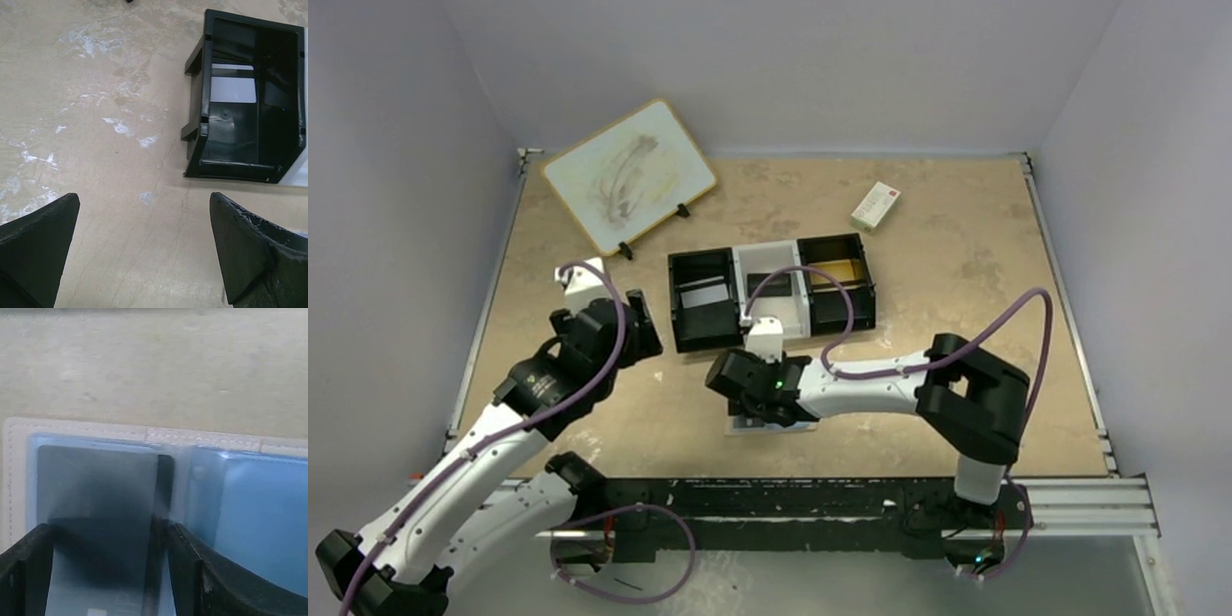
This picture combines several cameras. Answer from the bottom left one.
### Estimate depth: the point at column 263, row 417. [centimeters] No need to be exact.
~14 centimeters

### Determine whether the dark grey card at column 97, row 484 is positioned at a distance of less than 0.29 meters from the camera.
yes

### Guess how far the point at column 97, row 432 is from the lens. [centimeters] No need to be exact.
~15 centimeters

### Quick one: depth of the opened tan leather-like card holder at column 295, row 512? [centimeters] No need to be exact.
~14 centimeters

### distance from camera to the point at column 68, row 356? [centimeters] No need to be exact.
~14 centimeters

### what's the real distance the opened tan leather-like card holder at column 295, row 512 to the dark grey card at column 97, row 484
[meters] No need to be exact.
~0.07 meters

